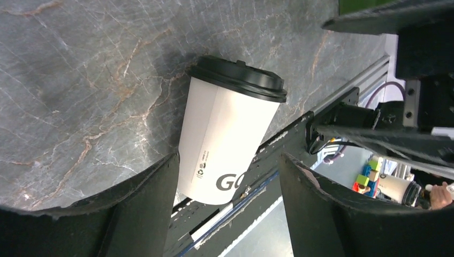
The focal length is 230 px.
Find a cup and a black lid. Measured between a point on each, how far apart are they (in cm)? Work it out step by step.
Cup: pixel (237, 93), depth ≈ 17.0 cm
Black lid: pixel (248, 80), depth ≈ 17.2 cm
Difference across the image ≈ 1.3 cm
Depth difference = 17.2 − 17.0 = 0.2 cm
Straight-line distance = √(difference across the image² + depth difference²) = √(1.3² + 0.2²) = 1.3 cm
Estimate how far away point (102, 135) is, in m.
0.19
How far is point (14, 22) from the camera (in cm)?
13.7
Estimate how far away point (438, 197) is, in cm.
112.7
